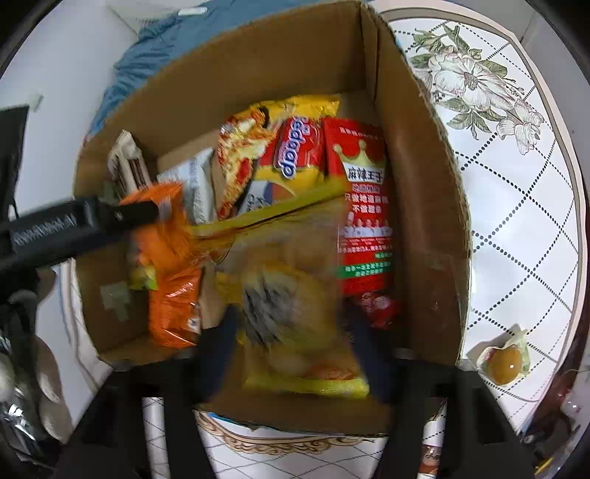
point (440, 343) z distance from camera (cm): 10
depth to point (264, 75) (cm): 15
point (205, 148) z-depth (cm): 23
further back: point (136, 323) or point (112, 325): point (136, 323)
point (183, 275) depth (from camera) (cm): 23
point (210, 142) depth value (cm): 23
